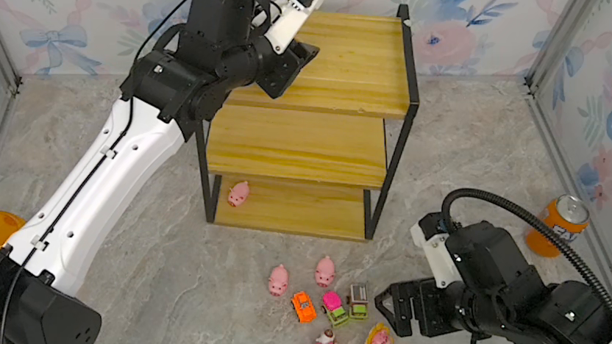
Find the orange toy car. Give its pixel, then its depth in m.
(304, 311), 0.877 m
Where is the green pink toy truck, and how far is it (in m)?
(331, 301), 0.878 m
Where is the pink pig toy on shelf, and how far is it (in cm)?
(236, 196), 99.7 cm
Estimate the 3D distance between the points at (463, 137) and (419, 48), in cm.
21.6
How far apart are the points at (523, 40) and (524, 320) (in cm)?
81.7
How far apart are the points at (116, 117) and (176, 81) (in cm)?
6.5
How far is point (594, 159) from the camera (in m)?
1.075
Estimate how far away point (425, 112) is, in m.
1.169
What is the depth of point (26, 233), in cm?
46.7
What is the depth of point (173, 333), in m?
0.878
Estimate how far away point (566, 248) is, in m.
0.519
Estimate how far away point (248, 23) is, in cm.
55.7
